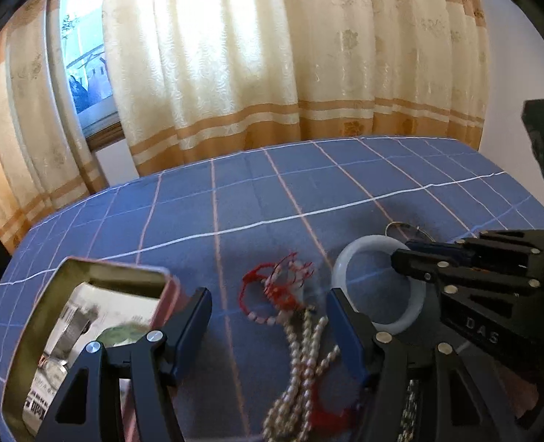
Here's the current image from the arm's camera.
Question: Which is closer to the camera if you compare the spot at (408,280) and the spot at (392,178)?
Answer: spot at (408,280)

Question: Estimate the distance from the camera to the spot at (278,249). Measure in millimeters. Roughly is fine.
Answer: 198

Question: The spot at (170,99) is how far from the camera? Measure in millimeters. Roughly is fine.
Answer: 505

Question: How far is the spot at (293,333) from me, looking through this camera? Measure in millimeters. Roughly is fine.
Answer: 133

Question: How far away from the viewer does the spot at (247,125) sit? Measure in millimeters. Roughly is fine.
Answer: 675

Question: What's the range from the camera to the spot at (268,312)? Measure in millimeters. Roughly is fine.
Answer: 150

